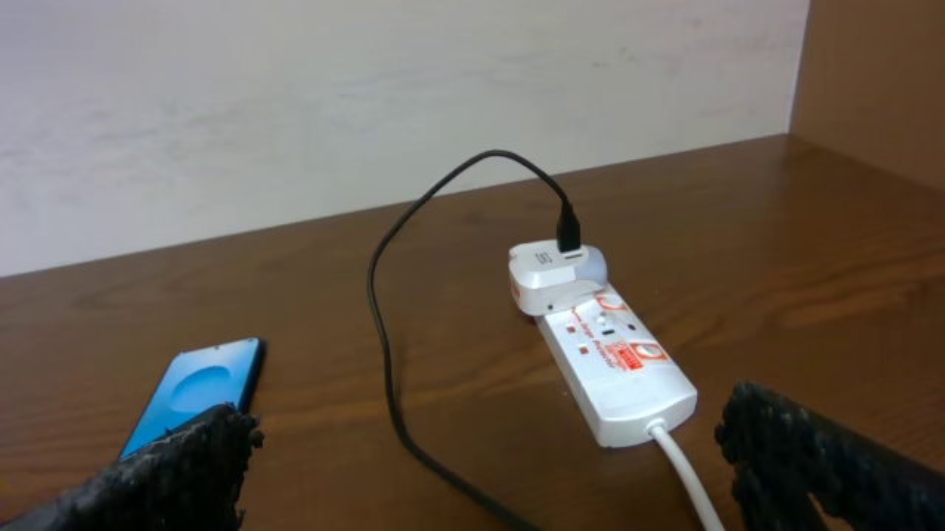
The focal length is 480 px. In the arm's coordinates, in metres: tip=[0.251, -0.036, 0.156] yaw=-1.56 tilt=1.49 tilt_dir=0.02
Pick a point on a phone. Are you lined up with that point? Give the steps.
Phone: at (211, 375)
Spot straight below the gripper: below the picture
Offset right in the picture ≈ -0.217 m
Offset up in the picture ≈ 0.207 m
Picture right, in the arm's axes = (cos(yaw), sin(yaw)) = (cos(-1.56), sin(-1.56)) = (0.011, -1.000)
Picture up, in the arm's axes = (-sin(yaw), cos(yaw)) = (1.000, 0.011)
Move = offset right × picture right + offset up × picture up = -0.217 × (0.011, -1.000) + 0.207 × (1.000, 0.011) = (0.205, 0.219) m
Goal = tip + move = (0.251, -0.036) + (0.205, 0.219) = (0.456, 0.183) m
Distance to move = √(0.205² + 0.219²) = 0.300 m
Lined up (within 0.02 m)? 0.300 ≥ 0.02, so no
